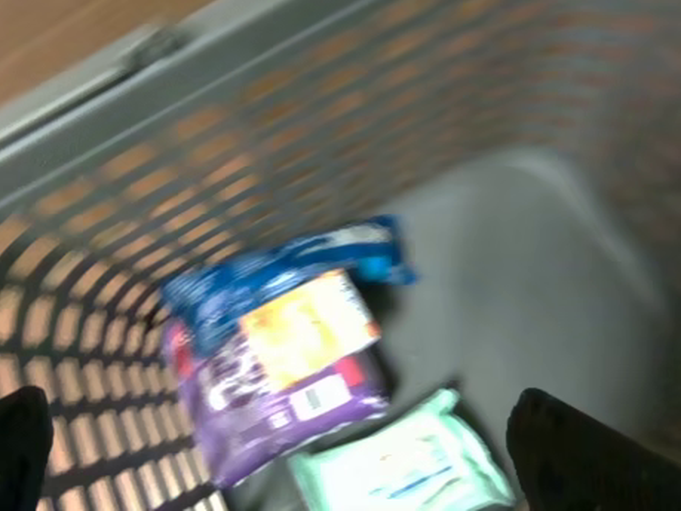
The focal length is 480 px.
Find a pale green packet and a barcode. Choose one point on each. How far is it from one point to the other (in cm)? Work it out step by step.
Pale green packet: at (419, 467), depth: about 32.4 cm
Barcode: at (324, 394), depth: about 32.0 cm
Offset in the image plane: about 8.2 cm
Depth offset = 32.4 - 32.0 = 0.4 cm
Distance = sqrt(offset in the image plane^2 + depth offset^2) = sqrt(8.2^2 + 0.4^2) = 8.2 cm
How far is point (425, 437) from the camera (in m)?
0.328
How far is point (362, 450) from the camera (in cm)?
33.4
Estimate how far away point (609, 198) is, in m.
0.353
